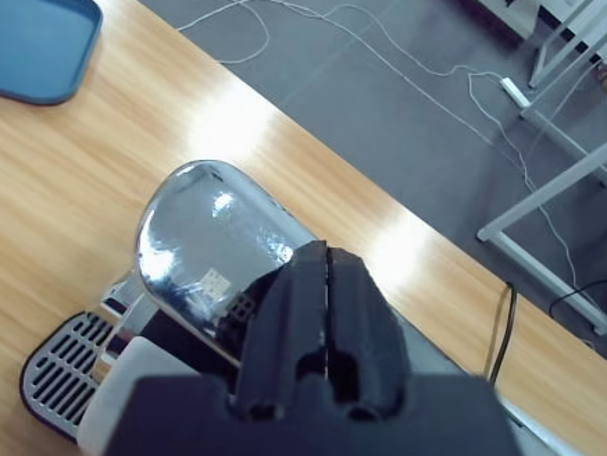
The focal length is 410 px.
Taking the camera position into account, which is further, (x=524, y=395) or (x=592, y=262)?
(x=592, y=262)

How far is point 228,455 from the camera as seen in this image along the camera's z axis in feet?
0.156

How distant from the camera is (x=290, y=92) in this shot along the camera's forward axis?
1.824 m

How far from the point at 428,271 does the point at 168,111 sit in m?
0.330

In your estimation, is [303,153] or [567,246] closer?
[303,153]

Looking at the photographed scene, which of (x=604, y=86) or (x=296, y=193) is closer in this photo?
(x=296, y=193)

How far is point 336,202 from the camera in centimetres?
47.4

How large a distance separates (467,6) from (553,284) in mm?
2326

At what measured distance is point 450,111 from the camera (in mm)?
2300

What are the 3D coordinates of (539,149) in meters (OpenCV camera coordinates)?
(1.421, -0.468, 2.530)

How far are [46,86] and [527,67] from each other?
3.436m

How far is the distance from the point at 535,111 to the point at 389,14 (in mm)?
1084

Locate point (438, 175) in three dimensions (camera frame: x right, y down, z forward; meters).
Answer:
(0.627, -0.239, 1.952)

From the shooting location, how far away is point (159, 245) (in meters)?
0.122

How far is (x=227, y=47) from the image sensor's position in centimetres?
180.6

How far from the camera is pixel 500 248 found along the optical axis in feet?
5.792

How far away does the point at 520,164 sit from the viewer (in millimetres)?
2331

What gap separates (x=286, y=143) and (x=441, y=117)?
6.398ft

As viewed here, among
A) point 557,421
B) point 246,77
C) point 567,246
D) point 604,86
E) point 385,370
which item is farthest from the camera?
point 604,86

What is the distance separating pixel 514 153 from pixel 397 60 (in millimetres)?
830

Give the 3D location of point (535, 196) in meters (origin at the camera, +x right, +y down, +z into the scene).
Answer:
(0.890, -0.119, 1.592)

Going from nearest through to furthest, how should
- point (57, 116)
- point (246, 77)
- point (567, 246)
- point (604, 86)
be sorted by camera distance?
point (57, 116) < point (246, 77) < point (567, 246) < point (604, 86)

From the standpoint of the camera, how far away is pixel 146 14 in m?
0.497
